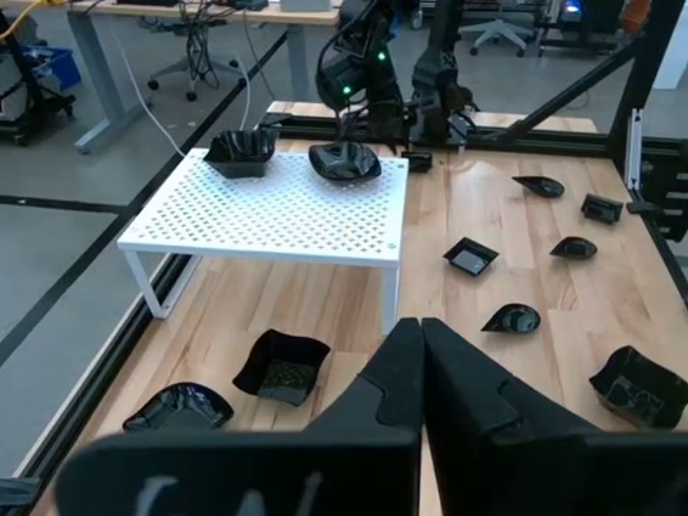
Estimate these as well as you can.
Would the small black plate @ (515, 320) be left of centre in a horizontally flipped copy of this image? yes
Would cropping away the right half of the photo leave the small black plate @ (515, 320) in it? no
